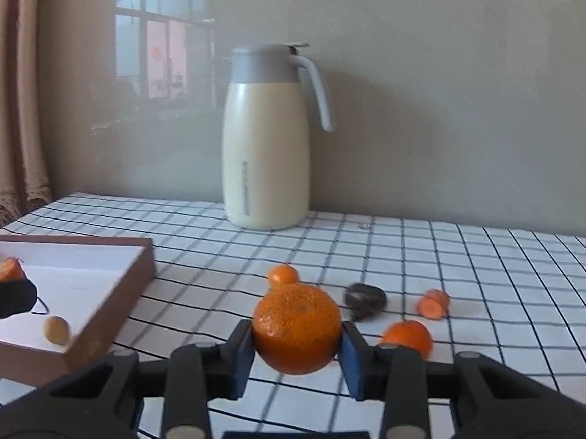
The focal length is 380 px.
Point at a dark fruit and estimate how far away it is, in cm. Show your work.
Location: (366, 302)
Edges: (345, 305), (386, 293)
Size in pixels = sqrt((386 - 345)^2 + (305 - 293)^2) = 43 px
Actual size: about 4.0 cm
Depth = focal length * actual size / size in pixels = 380 * 4.0 / 43 = 35.3 cm
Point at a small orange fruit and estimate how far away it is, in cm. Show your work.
Location: (296, 322)
Edges: (253, 328), (340, 328)
Size in pixels = 340 - 253 = 87 px
Actual size: about 3.1 cm
Depth = focal length * actual size / size in pixels = 380 * 3.1 / 87 = 13.5 cm
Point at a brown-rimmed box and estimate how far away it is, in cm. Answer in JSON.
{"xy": [0, 354], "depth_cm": 22.8}
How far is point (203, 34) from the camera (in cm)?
58.9
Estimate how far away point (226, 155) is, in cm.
53.8
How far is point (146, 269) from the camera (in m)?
0.399
